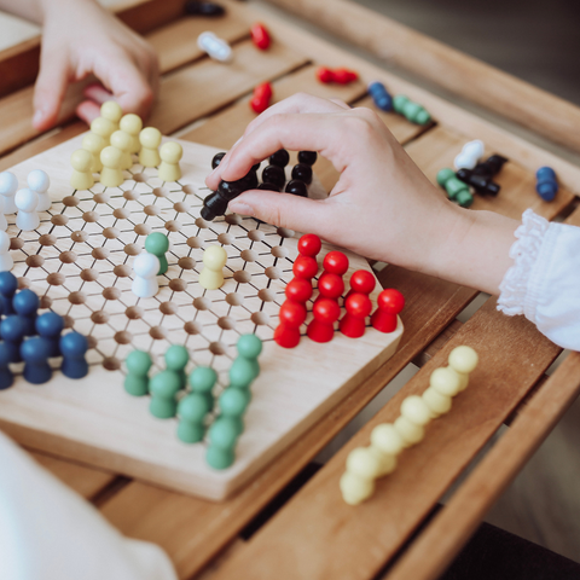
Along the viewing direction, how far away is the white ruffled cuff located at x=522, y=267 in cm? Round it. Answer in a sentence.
The range from the camera to the white ruffled cuff located at x=522, y=267 is 40 centimeters.
